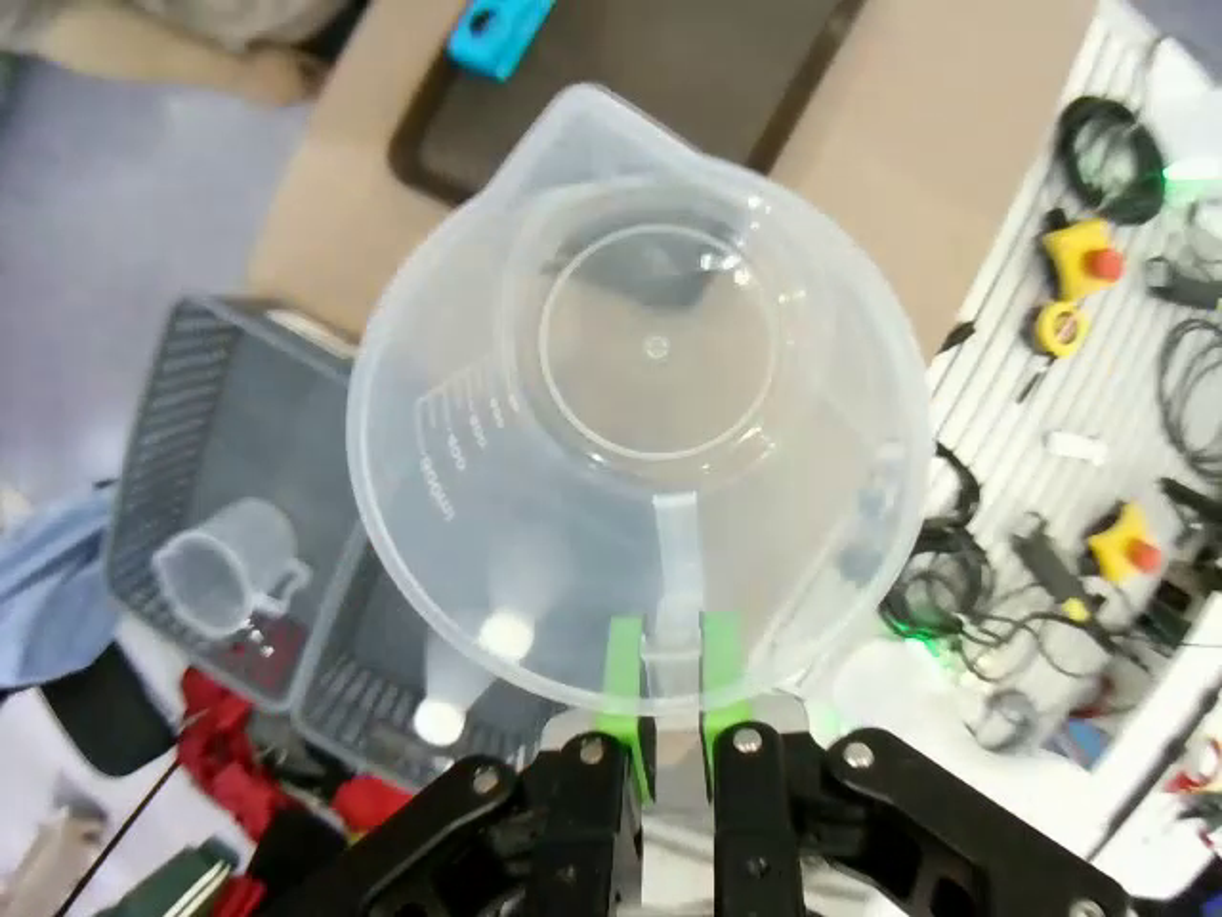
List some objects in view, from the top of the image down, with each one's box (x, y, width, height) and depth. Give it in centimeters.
- dark brown tray: [390, 0, 475, 203], 51.0 cm
- black coiled cable: [1054, 96, 111, 129], 61.2 cm
- gray plastic basket: [105, 298, 254, 413], 59.1 cm
- black coiled cable: [1157, 317, 65, 168], 68.9 cm
- black coiled cable: [878, 443, 115, 197], 76.4 cm
- blue cloth: [0, 487, 116, 201], 112.2 cm
- small clear measuring cup: [151, 499, 160, 141], 51.6 cm
- gray plastic basket: [292, 531, 267, 260], 63.3 cm
- red cloth: [178, 669, 116, 173], 150.8 cm
- red cloth: [332, 776, 80, 57], 156.4 cm

